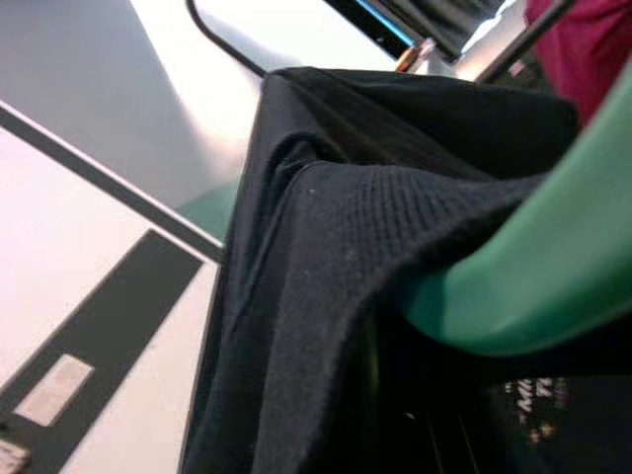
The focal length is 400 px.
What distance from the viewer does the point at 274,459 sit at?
7.7 centimetres

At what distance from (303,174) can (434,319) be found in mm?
58

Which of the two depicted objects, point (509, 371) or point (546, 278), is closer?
point (546, 278)

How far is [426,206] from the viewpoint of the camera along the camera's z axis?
0.255 feet

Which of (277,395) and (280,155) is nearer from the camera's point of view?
(277,395)

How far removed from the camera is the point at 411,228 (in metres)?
0.075

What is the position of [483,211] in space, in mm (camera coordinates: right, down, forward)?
(29, -3, 70)

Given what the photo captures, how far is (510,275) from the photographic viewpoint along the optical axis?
0.064 meters

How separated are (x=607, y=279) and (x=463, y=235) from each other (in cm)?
2.2

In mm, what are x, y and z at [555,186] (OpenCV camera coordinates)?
(37, -7, 62)

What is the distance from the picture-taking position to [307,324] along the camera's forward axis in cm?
8.2

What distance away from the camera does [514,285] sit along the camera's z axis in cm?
6.3

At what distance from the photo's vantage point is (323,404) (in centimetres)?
7.0

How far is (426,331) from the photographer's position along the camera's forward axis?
0.240ft

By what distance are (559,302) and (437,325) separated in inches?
0.78

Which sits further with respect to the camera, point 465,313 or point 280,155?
point 280,155

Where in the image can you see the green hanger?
(533,268)
